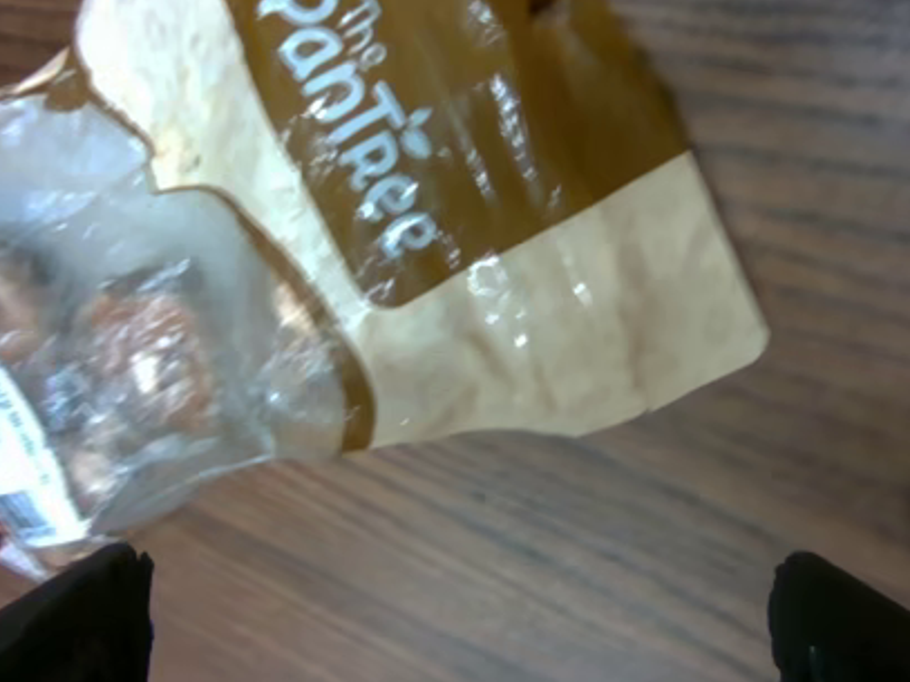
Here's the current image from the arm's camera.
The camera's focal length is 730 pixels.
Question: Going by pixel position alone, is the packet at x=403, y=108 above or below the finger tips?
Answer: Above.

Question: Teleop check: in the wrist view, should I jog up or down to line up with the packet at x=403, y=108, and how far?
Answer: Up: 5.1 cm.

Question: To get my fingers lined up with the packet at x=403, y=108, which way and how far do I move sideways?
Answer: Left: 1.4 cm.

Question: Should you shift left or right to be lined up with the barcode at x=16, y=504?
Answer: Left.

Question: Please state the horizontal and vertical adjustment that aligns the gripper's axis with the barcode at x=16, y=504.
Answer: Left: 11.8 cm, down: 4.7 cm.

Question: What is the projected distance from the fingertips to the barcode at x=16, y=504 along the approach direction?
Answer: 7.4 cm.

